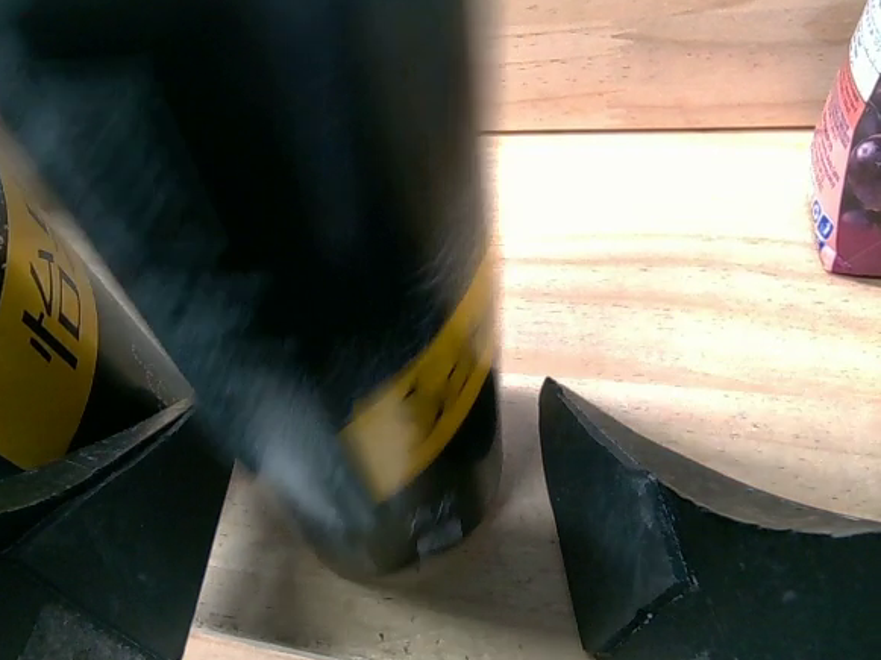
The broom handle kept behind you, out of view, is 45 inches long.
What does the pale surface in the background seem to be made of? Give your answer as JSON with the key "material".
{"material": "wood"}
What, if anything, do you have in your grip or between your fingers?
A blurry, dark, rounded object with a yellow band is between your fingers, but there is a gap beside the right finger, so it doesn't look firmly gripped.
remaining fingertip advance to the juice carton near <851, 160>? Reply in plain English.
It's 51 mm.
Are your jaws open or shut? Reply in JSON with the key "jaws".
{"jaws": "open"}
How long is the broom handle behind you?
The broom handle is 45 inches long.
The juice carton near <851, 160>, left or right of the fingertips, and how much? Reply in plain English.
It comes to 121 mm right.
